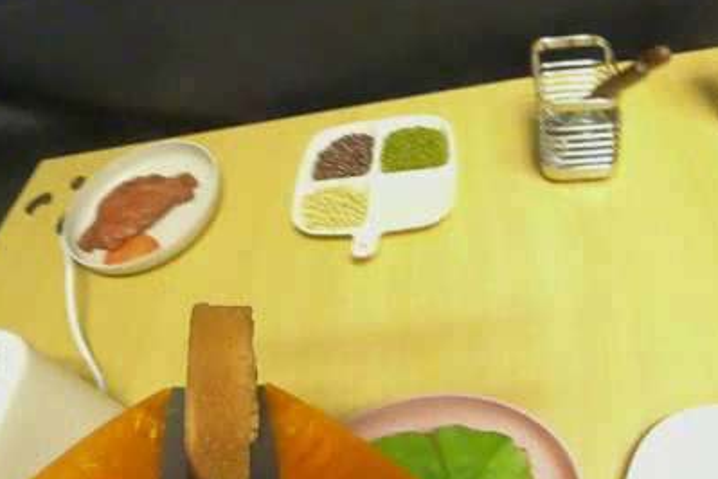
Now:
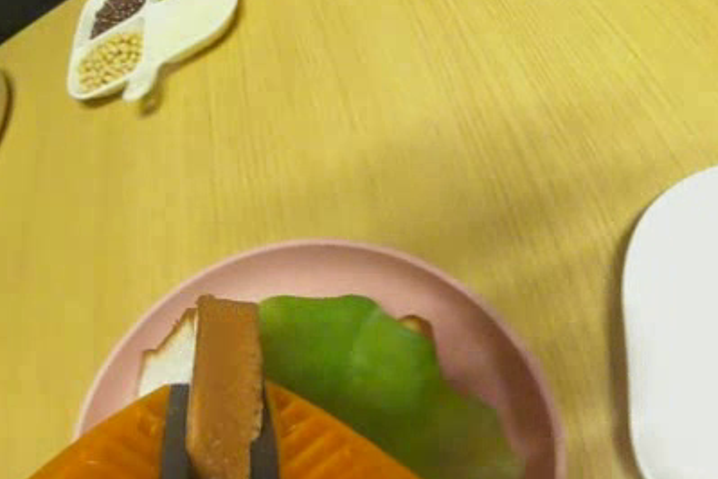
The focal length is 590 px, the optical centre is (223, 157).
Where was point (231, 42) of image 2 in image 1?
[436, 231]
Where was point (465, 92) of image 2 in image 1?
[587, 324]
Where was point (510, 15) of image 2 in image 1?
[632, 277]
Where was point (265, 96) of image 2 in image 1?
[455, 280]
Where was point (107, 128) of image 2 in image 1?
[320, 261]
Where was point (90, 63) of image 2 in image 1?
[315, 203]
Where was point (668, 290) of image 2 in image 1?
[653, 470]
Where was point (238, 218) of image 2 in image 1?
[416, 364]
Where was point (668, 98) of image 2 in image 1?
[700, 361]
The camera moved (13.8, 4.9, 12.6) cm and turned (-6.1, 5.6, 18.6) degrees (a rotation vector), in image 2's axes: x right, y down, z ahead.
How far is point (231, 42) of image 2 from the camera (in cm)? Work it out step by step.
Match in image 1: (436, 231)
Lens distortion: too large to triangulate
Depth ≈ 38.6 cm
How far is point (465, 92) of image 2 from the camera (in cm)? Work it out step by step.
Match in image 1: (587, 324)
Lens distortion: too large to triangulate
Depth ≈ 26.1 cm
